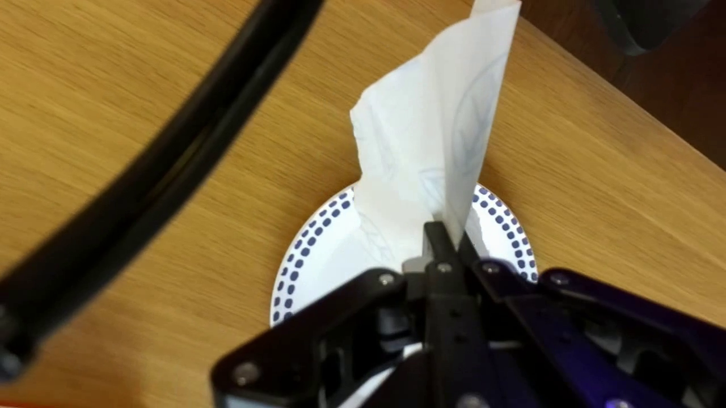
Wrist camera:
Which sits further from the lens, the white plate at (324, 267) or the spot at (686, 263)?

the spot at (686, 263)

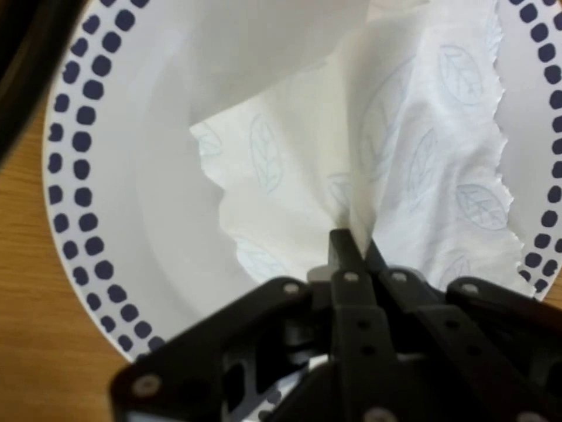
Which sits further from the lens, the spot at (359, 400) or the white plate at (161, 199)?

the white plate at (161, 199)

